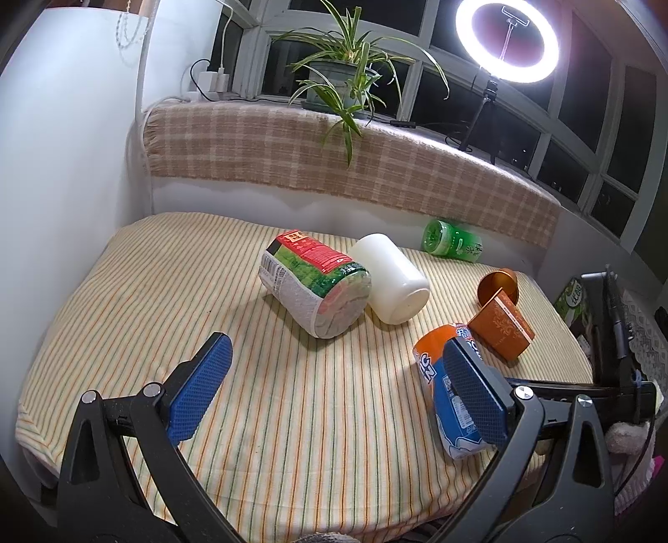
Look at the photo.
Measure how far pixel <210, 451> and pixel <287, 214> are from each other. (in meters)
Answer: 0.387 m
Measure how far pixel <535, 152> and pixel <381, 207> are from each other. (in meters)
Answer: 1.374 m
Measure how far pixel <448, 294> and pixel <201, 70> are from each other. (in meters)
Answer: 0.713 m
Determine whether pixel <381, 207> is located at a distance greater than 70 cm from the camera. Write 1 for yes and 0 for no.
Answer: 0
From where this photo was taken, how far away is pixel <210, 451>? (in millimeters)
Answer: 139 mm
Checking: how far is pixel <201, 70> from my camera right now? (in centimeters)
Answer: 42.3 cm
